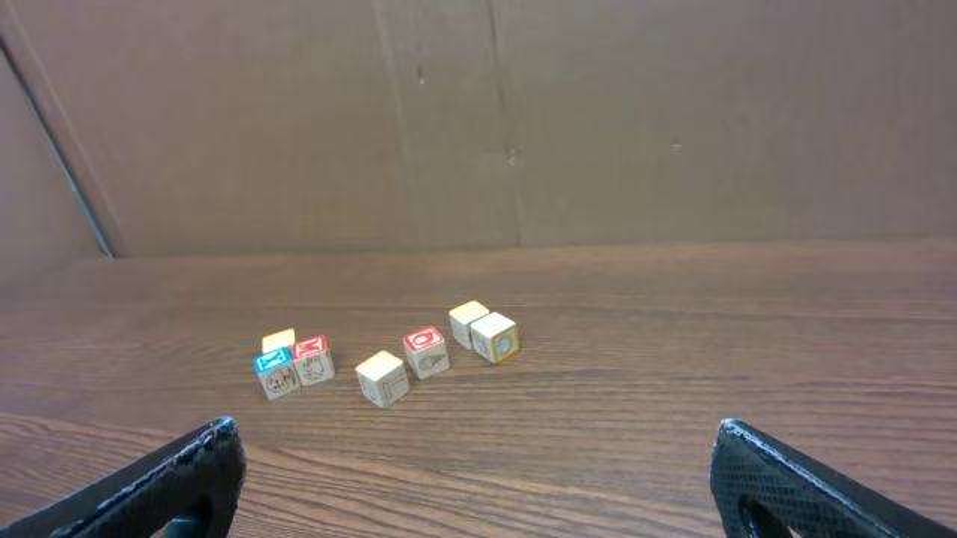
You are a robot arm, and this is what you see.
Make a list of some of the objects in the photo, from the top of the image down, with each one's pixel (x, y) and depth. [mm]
1. wooden alphabet block: [464, 316]; 450 mm
2. wooden alphabet block: [495, 336]; 418 mm
3. wooden alphabet block: [284, 338]; 466 mm
4. wooden alphabet block: [425, 348]; 415 mm
5. wooden alphabet block: [313, 363]; 435 mm
6. wooden alphabet block: [275, 372]; 425 mm
7. wooden alphabet block: [382, 378]; 388 mm

